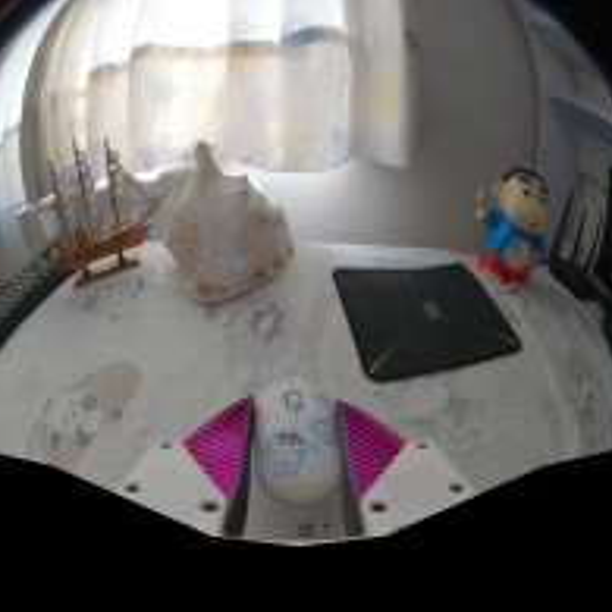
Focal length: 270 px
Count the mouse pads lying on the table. There is one mouse pad on the table.
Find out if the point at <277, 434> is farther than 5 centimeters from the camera Yes.
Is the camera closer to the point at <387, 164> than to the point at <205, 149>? No.
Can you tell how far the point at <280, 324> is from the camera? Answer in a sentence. The point at <280, 324> sits 31.5 centimeters from the camera.
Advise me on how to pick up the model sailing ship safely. Lift it gently by its wooden stand or hull, avoiding the delicate masts and rigging.
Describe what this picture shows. A gripper with magenta ribbed fingers is around a white computer mouse on a patterned tabletop, with a model ship, a large seashell, a black mat and a cartoon boy figure further back, in front of a curtained window.
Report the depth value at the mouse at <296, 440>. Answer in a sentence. The range from the camera to the mouse at <296, 440> is 11.8 centimeters.
